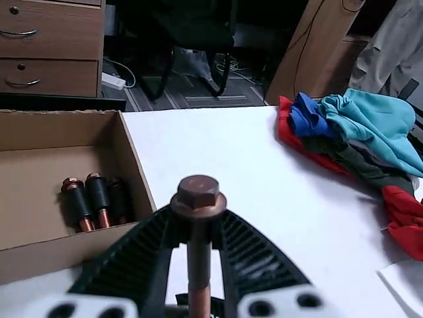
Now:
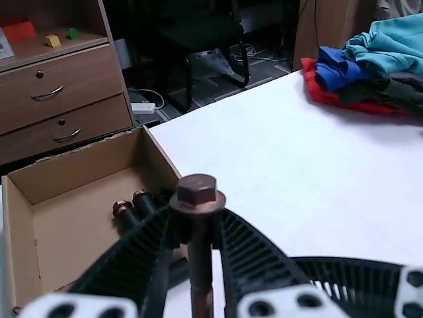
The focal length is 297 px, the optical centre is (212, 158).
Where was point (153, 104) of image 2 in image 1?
[123, 81]
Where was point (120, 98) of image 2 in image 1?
[93, 65]
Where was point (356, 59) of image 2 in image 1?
[326, 116]
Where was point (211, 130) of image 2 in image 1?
[181, 135]
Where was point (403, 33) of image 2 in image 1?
[370, 107]
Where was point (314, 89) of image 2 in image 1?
[284, 128]
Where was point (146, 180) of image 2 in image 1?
[103, 164]
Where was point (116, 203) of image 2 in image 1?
[68, 179]
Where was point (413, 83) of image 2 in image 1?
[365, 154]
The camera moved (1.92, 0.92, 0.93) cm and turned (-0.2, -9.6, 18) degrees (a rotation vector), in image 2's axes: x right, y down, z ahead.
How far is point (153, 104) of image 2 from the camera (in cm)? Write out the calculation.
Same point in image 1: (123, 81)
Lens distortion: small
Corrected for the turn = (123, 81) rotated by (0.2, 9.6, -18) degrees = (156, 106)
Disparity in x = 156 - 153 = 3 px, too small to triangulate
Estimated depth: about 186.6 cm
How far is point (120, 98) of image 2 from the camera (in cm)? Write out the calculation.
Same point in image 1: (93, 65)
Lens distortion: small
Corrected for the turn = (93, 65) rotated by (0.2, 9.6, -18) degrees = (126, 101)
Disparity in x = 126 - 120 = 6 px, too small to triangulate
Estimated depth: about 122.3 cm
